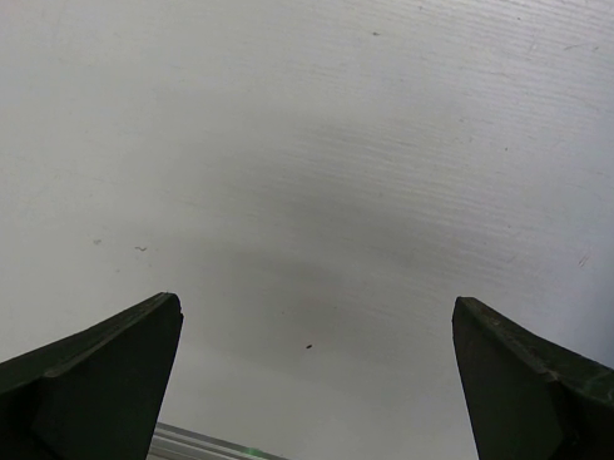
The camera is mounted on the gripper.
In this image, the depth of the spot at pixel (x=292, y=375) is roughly 334 mm.
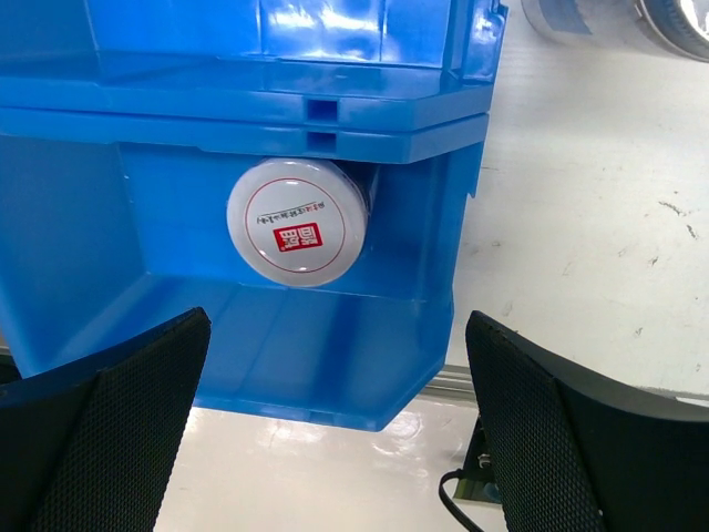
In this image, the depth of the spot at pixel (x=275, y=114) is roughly 155 mm.
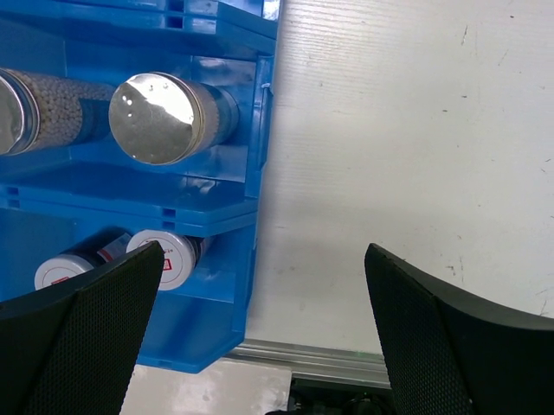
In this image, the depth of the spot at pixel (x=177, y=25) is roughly 234 mm.
